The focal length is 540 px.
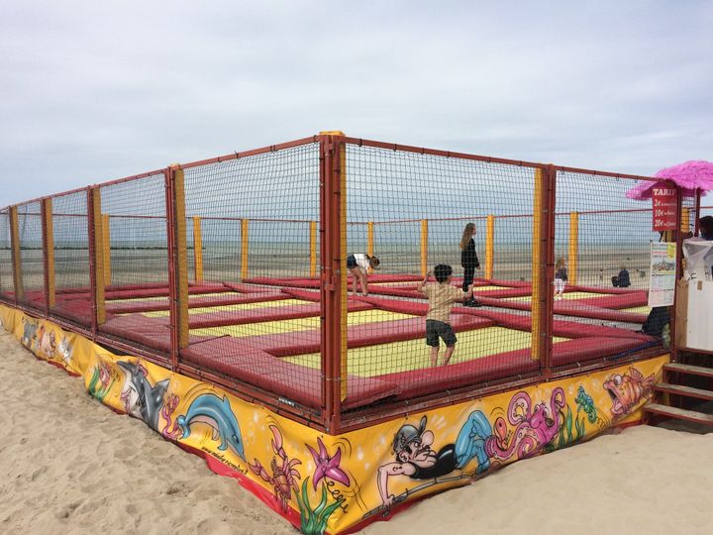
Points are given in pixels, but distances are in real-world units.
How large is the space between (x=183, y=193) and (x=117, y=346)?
2.09 meters

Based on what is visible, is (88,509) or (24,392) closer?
(88,509)

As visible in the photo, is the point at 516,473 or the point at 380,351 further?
the point at 380,351

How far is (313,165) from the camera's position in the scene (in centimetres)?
322

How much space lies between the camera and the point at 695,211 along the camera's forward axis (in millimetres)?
5938

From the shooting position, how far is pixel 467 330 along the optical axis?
22.0 feet

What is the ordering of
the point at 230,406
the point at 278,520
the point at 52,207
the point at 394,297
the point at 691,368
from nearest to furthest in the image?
the point at 278,520, the point at 230,406, the point at 691,368, the point at 52,207, the point at 394,297

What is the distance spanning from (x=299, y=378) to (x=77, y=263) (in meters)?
4.84

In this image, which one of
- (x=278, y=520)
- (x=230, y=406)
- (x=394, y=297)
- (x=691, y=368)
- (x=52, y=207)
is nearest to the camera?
(x=278, y=520)

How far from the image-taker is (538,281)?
14.6ft

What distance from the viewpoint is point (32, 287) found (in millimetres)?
9125

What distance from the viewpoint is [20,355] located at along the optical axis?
27.0 ft

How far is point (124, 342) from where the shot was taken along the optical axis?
5.75 m

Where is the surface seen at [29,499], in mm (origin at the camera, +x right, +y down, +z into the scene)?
(-2287, 1623, 3785)

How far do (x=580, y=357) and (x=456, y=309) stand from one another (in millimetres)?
3191

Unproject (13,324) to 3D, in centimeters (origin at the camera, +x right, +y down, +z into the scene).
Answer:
(-608, 101, 959)

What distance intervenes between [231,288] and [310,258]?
7569 millimetres

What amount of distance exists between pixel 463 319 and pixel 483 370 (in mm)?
2864

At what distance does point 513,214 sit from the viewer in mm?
4602

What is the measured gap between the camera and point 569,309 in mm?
7535

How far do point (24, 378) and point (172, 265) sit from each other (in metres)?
3.57

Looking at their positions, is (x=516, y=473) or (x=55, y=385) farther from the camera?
(x=55, y=385)

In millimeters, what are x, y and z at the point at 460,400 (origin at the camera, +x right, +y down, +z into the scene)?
(746, 951, 3867)
